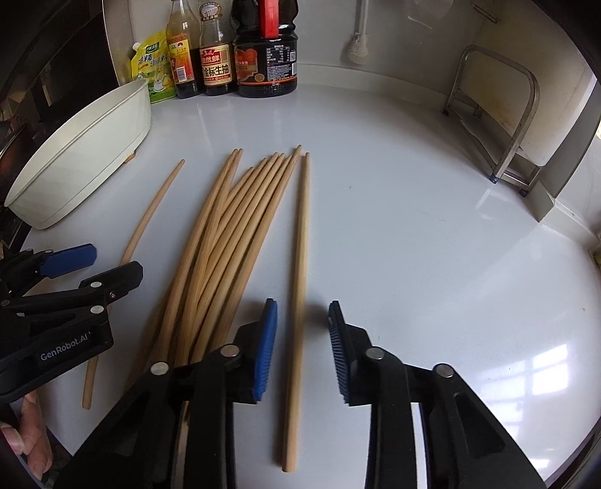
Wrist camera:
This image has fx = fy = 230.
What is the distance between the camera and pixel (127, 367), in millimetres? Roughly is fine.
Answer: About 102 millimetres from the camera.
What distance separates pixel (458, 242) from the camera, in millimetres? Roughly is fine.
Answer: It's about 161 millimetres away.
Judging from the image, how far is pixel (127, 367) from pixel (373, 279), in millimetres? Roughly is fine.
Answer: It comes to 171 millimetres.
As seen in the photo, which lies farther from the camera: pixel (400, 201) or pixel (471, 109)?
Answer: Pixel (471, 109) is farther.
